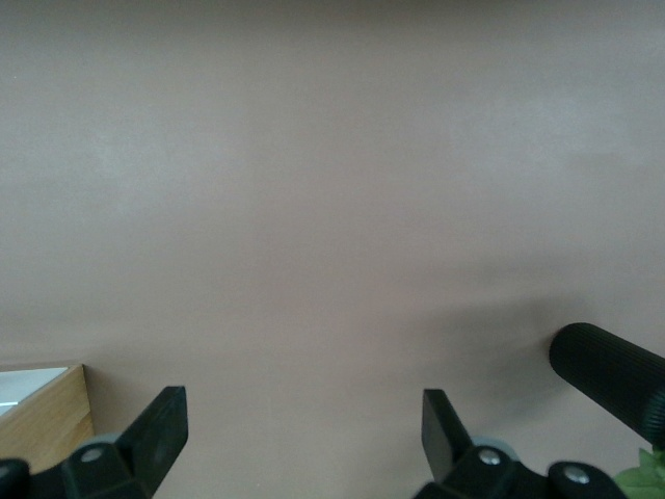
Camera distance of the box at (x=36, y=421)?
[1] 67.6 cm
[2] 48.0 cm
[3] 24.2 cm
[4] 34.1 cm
2
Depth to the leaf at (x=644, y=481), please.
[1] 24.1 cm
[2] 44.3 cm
2
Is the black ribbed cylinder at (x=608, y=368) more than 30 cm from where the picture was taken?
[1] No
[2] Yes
2
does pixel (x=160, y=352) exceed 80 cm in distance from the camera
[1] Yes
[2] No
2
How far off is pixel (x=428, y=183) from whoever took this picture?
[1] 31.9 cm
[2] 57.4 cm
2
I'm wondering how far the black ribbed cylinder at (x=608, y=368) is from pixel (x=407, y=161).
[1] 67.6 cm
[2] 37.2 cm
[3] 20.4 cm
2
